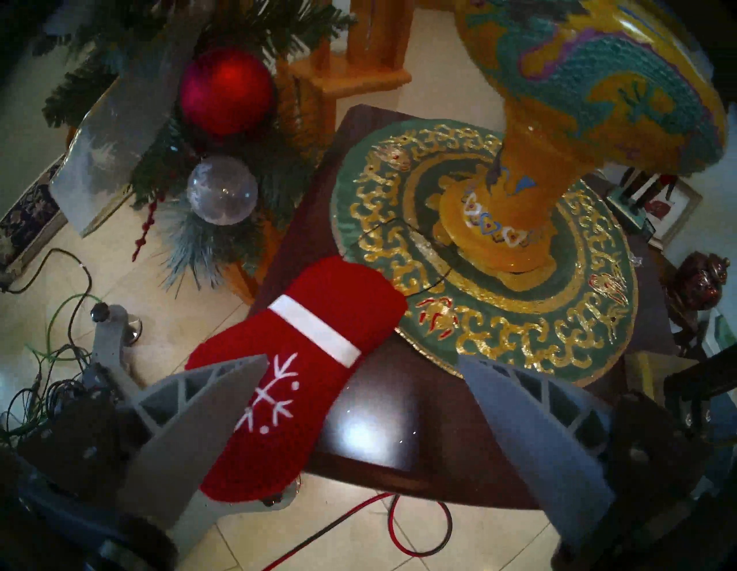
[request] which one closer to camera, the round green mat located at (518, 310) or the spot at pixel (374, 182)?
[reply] the round green mat located at (518, 310)
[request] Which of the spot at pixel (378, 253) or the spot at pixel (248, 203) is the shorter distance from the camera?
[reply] the spot at pixel (378, 253)
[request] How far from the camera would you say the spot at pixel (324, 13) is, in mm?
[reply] 192 mm
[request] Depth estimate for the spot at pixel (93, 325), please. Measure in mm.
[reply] 777 mm
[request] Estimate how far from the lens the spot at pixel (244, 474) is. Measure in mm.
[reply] 103 mm
